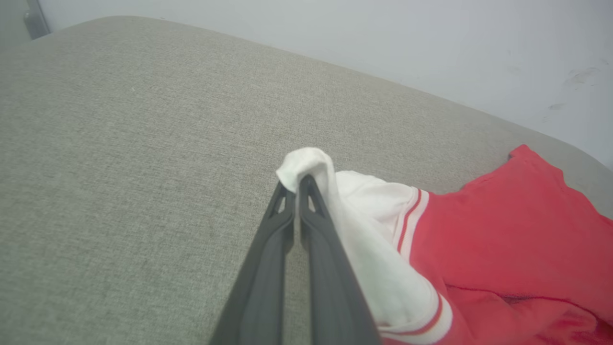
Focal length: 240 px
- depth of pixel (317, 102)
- Looks like 29.4 cm.
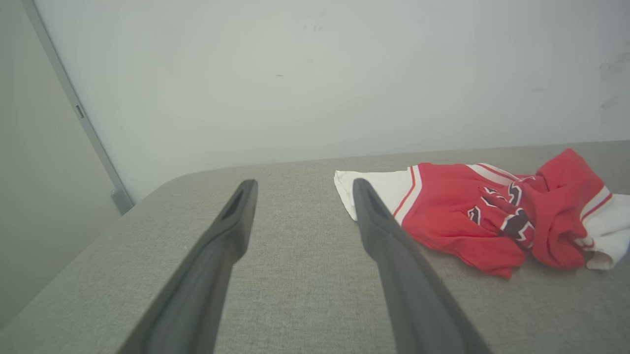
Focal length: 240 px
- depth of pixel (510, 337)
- Looks like 17.4 cm.
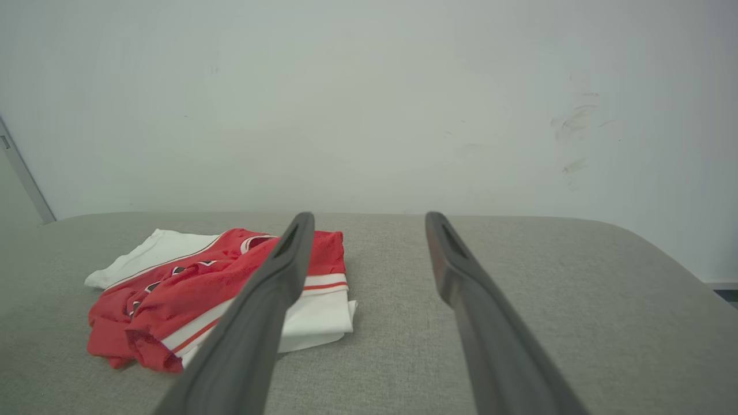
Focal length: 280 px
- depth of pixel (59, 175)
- Looks like 78.6 cm.
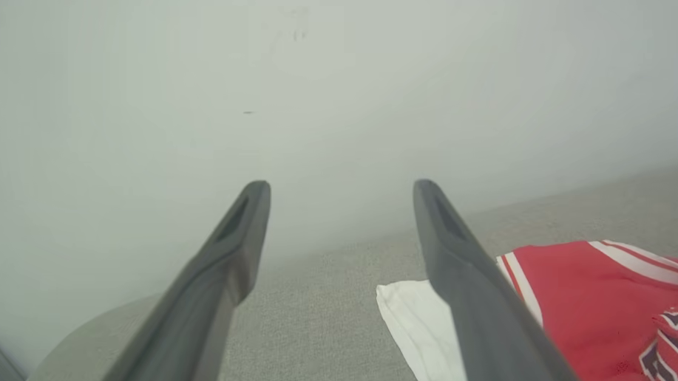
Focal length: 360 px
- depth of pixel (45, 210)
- Looks like 60.3 cm.
